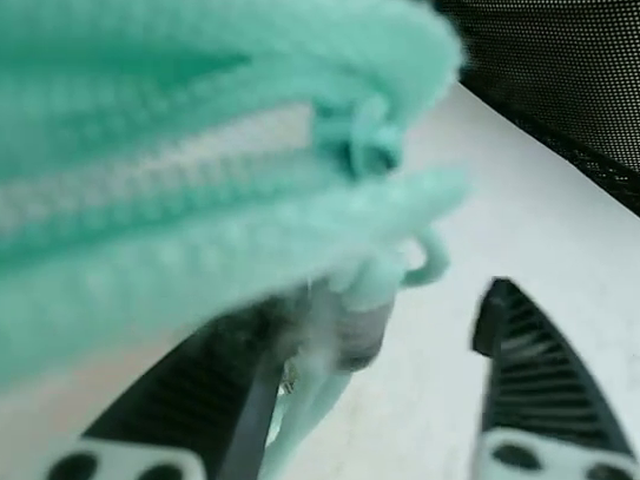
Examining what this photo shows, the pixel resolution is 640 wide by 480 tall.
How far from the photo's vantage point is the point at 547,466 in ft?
0.256

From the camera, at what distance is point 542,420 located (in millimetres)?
89

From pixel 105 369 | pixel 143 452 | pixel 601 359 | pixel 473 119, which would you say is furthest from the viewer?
pixel 473 119

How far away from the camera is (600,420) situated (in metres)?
0.089

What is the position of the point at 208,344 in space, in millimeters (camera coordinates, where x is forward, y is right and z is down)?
(108, -22, 21)

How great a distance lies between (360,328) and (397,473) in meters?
0.150

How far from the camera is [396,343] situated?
278 millimetres

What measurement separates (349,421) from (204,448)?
6.88 inches

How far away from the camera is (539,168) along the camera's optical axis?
1.275ft

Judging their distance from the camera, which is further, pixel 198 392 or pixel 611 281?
pixel 611 281

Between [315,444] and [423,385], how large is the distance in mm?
64

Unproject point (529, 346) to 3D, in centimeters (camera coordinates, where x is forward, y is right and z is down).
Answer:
(11.0, 4.4, 2.2)

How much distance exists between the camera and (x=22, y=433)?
0.700 feet

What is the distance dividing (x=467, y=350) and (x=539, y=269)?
85 mm

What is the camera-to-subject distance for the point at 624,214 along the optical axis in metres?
0.386

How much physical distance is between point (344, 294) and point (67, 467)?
59 mm

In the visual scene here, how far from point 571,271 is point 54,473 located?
33.0cm

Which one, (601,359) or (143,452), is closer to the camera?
(143,452)

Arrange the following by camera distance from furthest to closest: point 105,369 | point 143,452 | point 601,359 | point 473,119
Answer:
point 473,119 → point 601,359 → point 105,369 → point 143,452

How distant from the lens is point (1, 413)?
0.215 metres

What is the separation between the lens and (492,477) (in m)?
0.077

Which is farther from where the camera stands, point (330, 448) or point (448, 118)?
point (448, 118)

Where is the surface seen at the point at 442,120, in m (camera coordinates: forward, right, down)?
(0.390, 0.091, -0.089)
